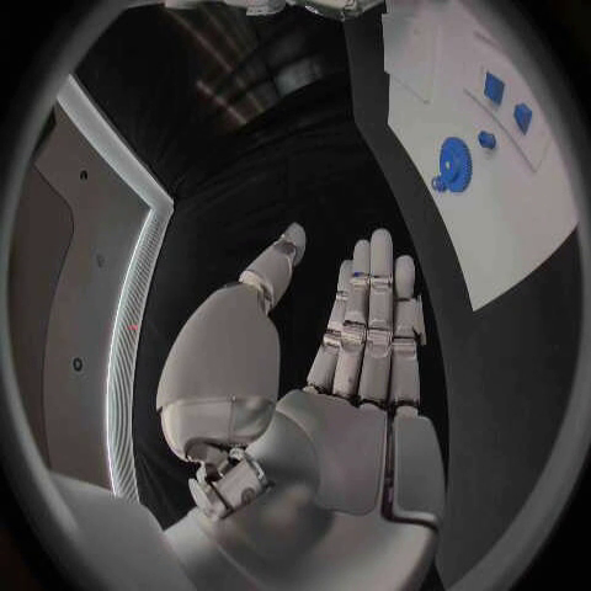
What's the distance from my viewpoint to the spot at (337,176) (m)? A rough figure will do.
0.71
Quick check: how far is the spot at (155,358) from the spot at (337,176) (m)? A rough figure will do.
1.38
Next, the distance between the spot at (283,197) and the spot at (171,149). (Unit: m) A rough figure will do.
1.11
In the actual world, the spot at (232,250) is how far from the spot at (280,171) (m)? A rough figure will do.
0.44
From the camera's point of view, which is nearer: the spot at (232,250) or the spot at (171,149)?
spot at (232,250)
Estimate depth: the spot at (283,197). (Unit: m) A rough figure will do.
0.78
